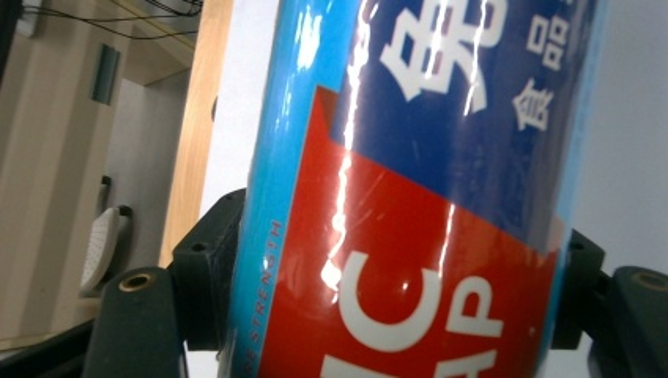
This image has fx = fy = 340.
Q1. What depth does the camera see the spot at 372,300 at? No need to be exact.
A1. 6 centimetres

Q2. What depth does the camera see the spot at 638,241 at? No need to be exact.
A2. 16 centimetres

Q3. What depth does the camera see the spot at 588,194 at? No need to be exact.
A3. 17 centimetres

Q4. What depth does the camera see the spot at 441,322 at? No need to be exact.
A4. 6 centimetres

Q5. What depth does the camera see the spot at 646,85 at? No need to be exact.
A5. 17 centimetres

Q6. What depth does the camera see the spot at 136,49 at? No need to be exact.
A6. 133 centimetres

